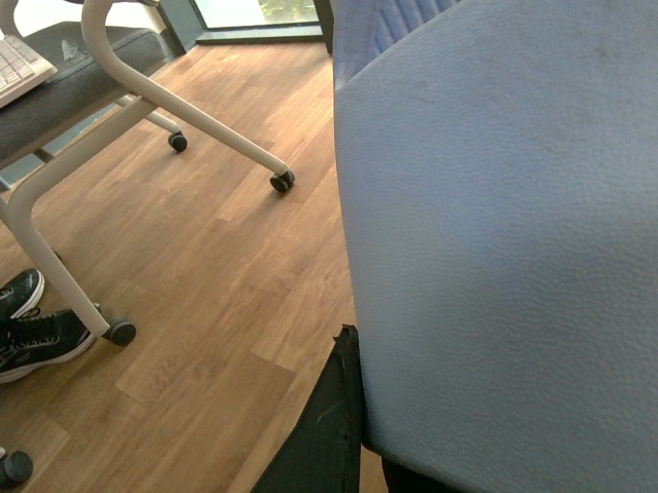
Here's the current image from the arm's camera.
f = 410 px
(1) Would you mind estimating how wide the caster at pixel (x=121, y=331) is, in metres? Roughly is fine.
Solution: ~0.05 metres
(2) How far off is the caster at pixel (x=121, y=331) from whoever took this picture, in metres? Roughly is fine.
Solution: ~0.81 metres
